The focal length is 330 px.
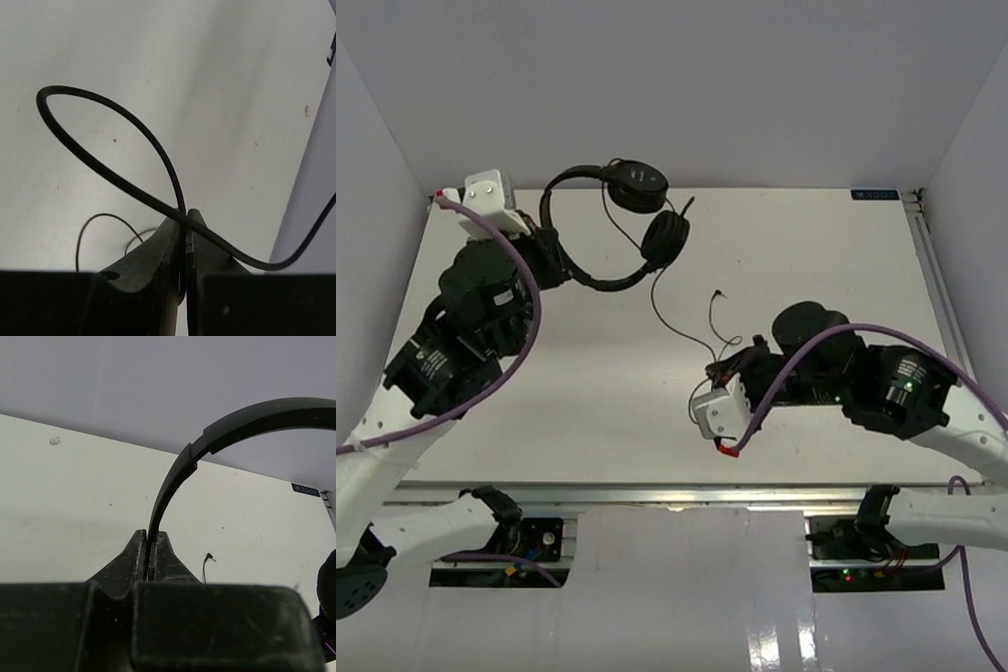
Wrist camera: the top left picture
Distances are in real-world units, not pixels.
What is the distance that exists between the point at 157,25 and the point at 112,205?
0.848 ft

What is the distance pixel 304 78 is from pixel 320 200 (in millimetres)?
294

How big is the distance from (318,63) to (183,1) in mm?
455

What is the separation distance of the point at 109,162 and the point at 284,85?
448mm

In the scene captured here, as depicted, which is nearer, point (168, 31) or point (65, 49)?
point (65, 49)

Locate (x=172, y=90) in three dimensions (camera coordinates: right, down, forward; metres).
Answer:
(0.007, -0.117, 0.494)

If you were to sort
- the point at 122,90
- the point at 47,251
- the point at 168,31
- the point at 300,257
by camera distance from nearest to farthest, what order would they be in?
the point at 47,251
the point at 122,90
the point at 168,31
the point at 300,257

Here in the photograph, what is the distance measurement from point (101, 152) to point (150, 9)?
0.205 meters

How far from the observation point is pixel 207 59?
531 mm

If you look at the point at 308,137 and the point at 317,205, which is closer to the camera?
the point at 317,205

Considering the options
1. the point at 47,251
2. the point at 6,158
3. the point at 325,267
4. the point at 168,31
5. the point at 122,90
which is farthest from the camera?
the point at 325,267

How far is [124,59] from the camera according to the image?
1.431 ft

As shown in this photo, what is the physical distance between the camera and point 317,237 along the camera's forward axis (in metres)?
0.713

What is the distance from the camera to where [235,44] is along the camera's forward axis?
57.0 centimetres

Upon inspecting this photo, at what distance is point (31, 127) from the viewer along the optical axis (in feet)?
1.231

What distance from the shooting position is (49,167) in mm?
393

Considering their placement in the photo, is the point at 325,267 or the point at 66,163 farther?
the point at 325,267

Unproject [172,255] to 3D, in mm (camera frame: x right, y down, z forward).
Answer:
(1, 24, 89)

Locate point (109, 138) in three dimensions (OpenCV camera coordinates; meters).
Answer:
(-0.076, -0.039, 0.438)

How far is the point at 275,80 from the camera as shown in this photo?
0.667 metres

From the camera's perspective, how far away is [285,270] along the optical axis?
73.8 cm

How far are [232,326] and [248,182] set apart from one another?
64.8cm

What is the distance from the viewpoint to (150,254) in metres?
0.090
